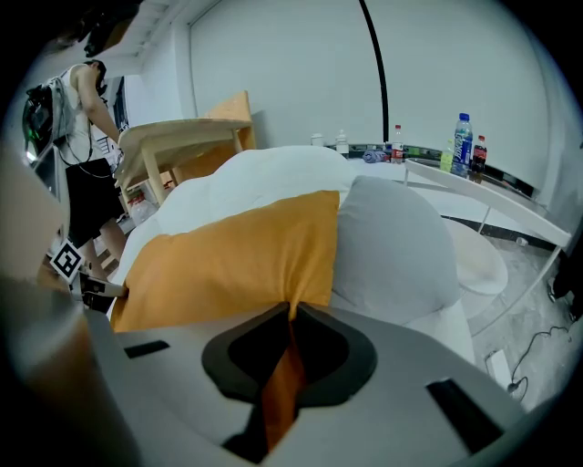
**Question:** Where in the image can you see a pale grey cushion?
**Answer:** 392,247

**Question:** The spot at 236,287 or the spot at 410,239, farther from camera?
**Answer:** spot at 410,239

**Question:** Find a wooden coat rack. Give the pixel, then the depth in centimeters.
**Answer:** Not visible

